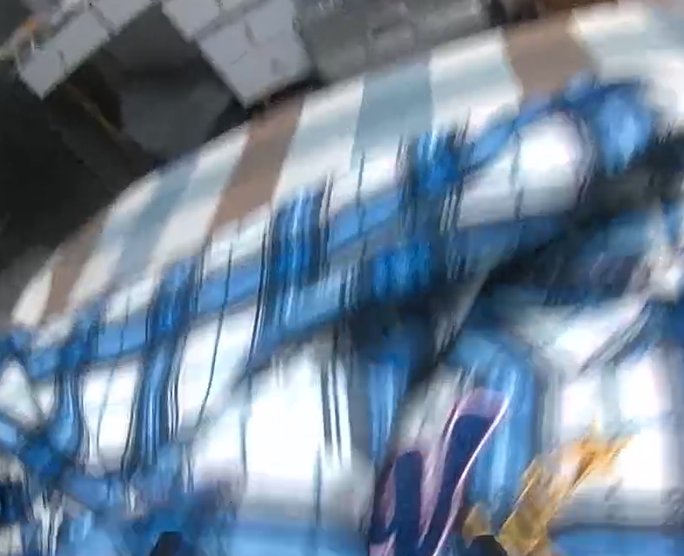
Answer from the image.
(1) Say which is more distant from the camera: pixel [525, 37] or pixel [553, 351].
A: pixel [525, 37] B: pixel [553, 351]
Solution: A
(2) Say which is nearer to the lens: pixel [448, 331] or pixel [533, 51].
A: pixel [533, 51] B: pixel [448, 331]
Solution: B
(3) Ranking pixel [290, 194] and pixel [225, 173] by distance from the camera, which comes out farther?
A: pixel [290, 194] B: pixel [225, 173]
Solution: B
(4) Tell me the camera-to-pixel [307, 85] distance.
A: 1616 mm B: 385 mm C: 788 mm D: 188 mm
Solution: A
